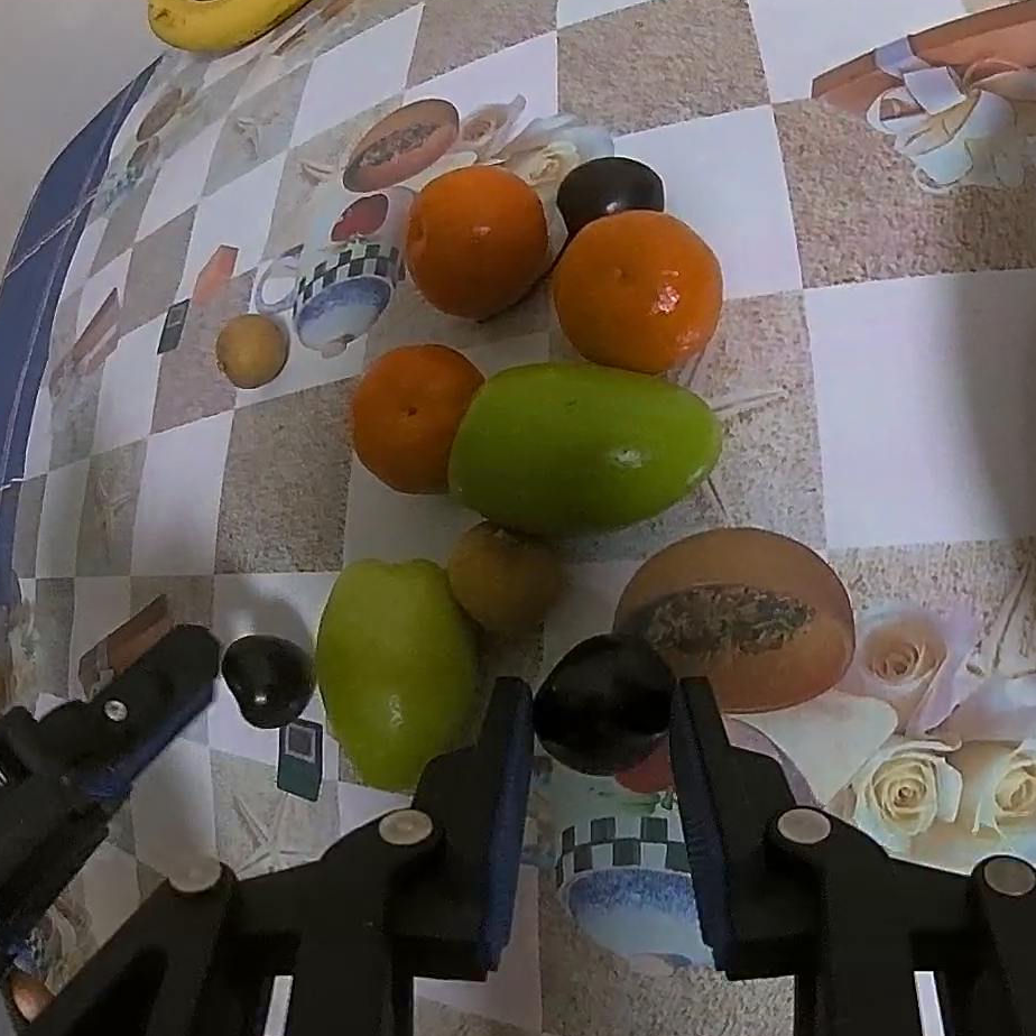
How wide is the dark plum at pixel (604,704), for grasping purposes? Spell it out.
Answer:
Three centimetres.
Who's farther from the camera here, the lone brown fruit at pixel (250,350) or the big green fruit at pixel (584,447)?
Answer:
The lone brown fruit.
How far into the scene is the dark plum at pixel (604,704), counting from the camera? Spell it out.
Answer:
Twelve centimetres.
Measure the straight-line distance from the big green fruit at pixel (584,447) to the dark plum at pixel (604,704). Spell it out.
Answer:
Five centimetres.
